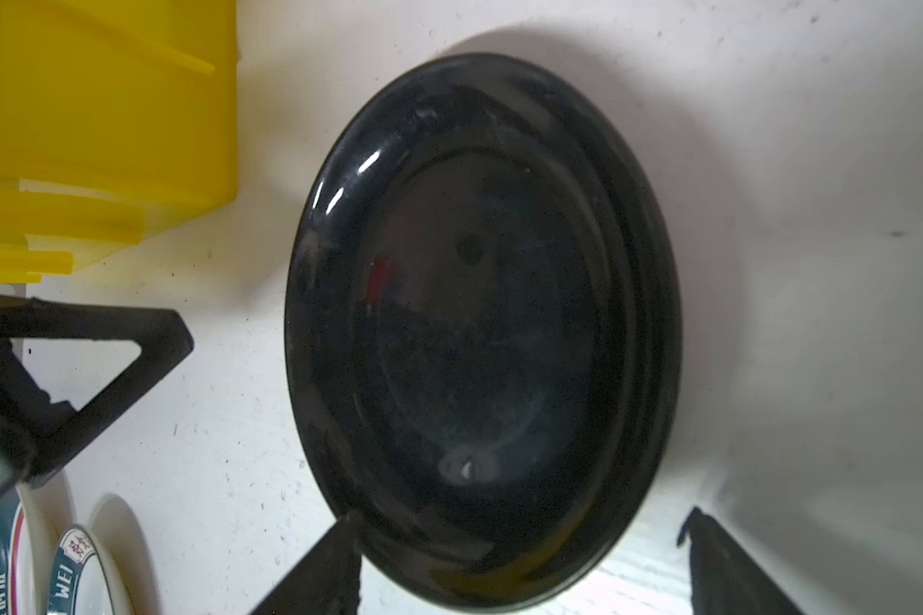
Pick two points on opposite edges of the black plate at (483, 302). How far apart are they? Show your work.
Actual size ≈ 13.9 cm
Edge pixels: (475, 55), (489, 608)
Size in the image = √((489 - 475)² + (608 - 55)²) = 553 px
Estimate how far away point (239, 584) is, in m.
0.221
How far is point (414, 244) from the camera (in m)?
0.145
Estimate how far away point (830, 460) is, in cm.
9.2
